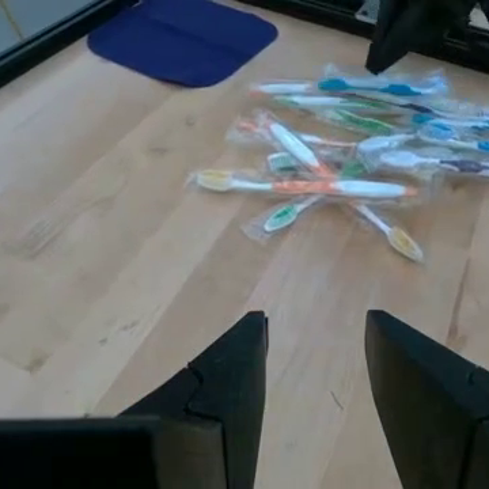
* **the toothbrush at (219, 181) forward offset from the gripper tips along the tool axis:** 288 mm.
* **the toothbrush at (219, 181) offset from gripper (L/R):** Left by 58 mm.
